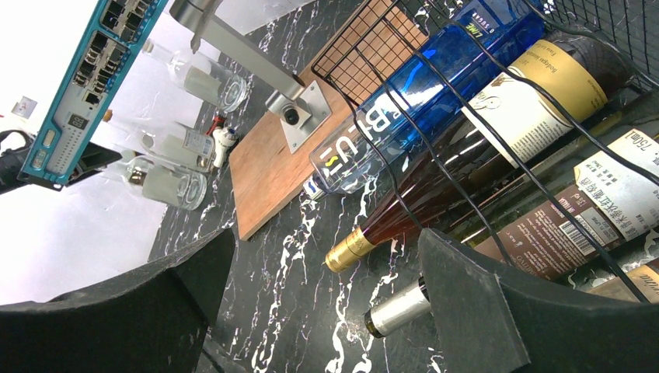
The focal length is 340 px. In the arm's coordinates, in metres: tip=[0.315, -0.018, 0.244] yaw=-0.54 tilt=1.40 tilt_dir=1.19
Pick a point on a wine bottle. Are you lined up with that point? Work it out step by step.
Wine bottle: at (568, 64)
Where the gripper would land if it went straight down: (496, 294)
Gap right in the picture ≈ 0.111 m
Gap up in the picture ≈ 0.142 m
Picture right, in the arm's axes = (cos(yaw), sin(yaw)) = (cos(-0.54), sin(-0.54)) = (0.858, -0.514)
Picture up, in the arm's axes = (-sin(yaw), cos(yaw)) = (0.514, 0.858)
Move = gap right × picture right + gap up × picture up = 0.111 × (0.858, -0.514) + 0.142 × (0.514, 0.858) = (0.168, 0.065) m
Goal = tip + move = (0.315, -0.018) + (0.168, 0.065) = (0.483, 0.047) m
Length of the move = √(0.168² + 0.065²) = 0.180 m
Lined up (within 0.02 m)? 0.180 ≥ 0.02, so no
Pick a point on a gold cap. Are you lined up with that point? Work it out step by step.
Gold cap: at (353, 248)
Where the gripper would land if it went straight down: (496, 294)
Gap right in the picture ≈ -0.127 m
Gap up in the picture ≈ 0.059 m
Picture right, in the arm's axes = (cos(yaw), sin(yaw)) = (cos(-0.54), sin(-0.54)) = (0.858, -0.514)
Picture up, in the arm's axes = (-sin(yaw), cos(yaw)) = (0.514, 0.858)
Move = gap right × picture right + gap up × picture up = -0.127 × (0.858, -0.514) + 0.059 × (0.514, 0.858) = (-0.079, 0.116) m
Goal = tip + move = (0.315, -0.018) + (-0.079, 0.116) = (0.236, 0.098) m
Length of the move = √((-0.079)² + 0.116²) = 0.140 m
Lined up (within 0.02 m)? 0.140 ≥ 0.02, so no
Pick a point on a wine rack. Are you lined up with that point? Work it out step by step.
Wine rack: at (618, 19)
Where the gripper would land if it went straight down: (496, 294)
Gap right in the picture ≈ 0.161 m
Gap up in the picture ≈ 0.222 m
Picture right, in the arm's axes = (cos(yaw), sin(yaw)) = (cos(-0.54), sin(-0.54)) = (0.858, -0.514)
Picture up, in the arm's axes = (-sin(yaw), cos(yaw)) = (0.514, 0.858)
Move = gap right × picture right + gap up × picture up = 0.161 × (0.858, -0.514) + 0.222 × (0.514, 0.858) = (0.252, 0.108) m
Goal = tip + move = (0.315, -0.018) + (0.252, 0.108) = (0.567, 0.090) m
Length of the move = √(0.252² + 0.108²) = 0.274 m
Lined up (within 0.02 m)? 0.274 ≥ 0.02, so no
